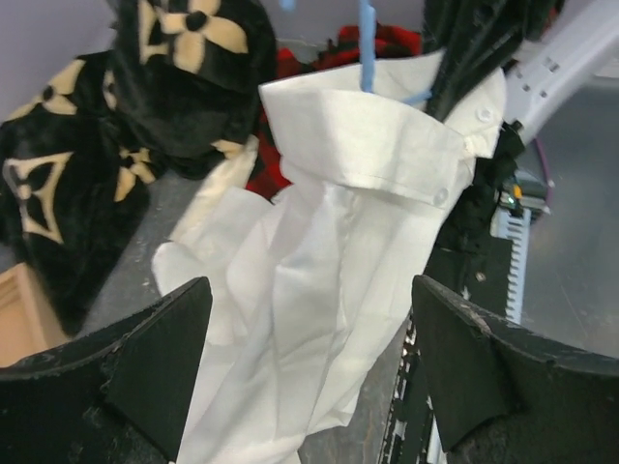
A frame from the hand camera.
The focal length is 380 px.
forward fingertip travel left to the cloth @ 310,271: 0.7 in
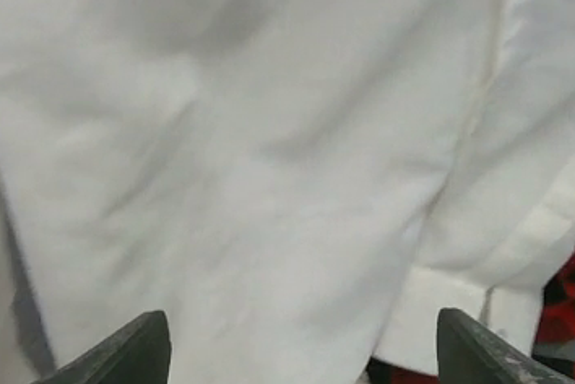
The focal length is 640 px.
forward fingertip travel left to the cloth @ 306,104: 4.1 in
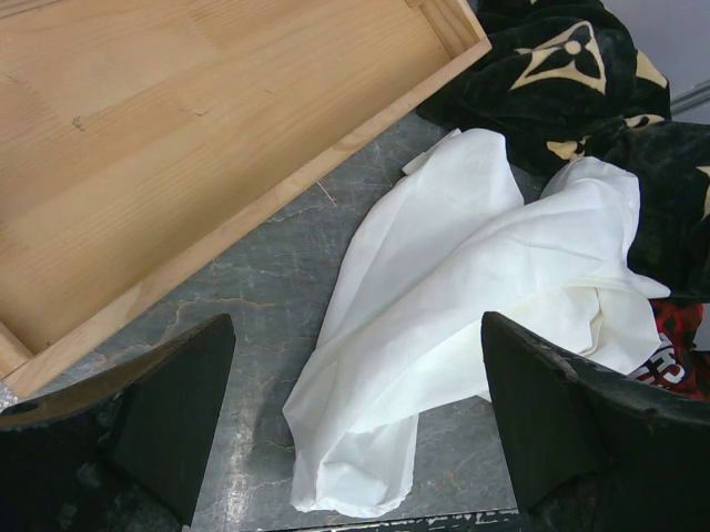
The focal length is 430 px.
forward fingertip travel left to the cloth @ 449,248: 8.1 in
